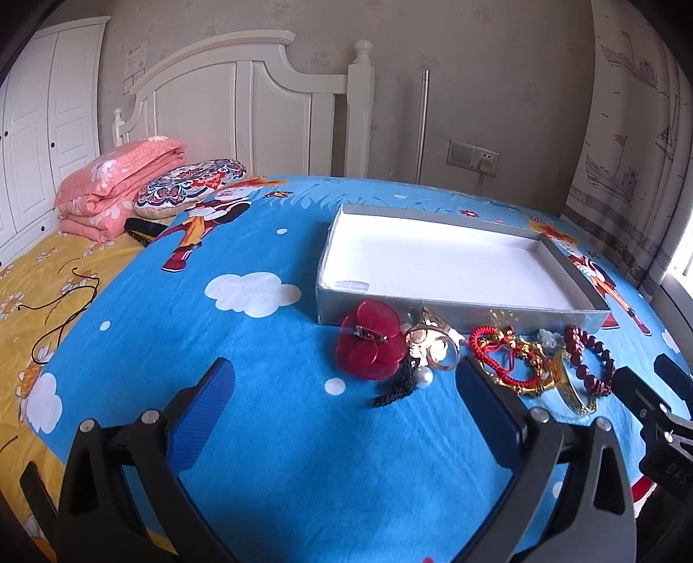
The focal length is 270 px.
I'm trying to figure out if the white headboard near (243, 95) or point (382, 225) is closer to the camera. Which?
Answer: Point (382, 225)
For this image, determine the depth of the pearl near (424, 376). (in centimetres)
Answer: ~15.0 centimeters
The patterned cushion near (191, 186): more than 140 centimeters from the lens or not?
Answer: Nope
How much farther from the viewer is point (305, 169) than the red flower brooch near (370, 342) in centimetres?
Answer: ~72.3 centimeters
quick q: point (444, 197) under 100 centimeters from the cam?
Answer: Yep
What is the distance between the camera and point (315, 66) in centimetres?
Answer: ~68.8 centimeters
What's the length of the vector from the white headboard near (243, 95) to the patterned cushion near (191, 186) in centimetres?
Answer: ~49.0 centimeters
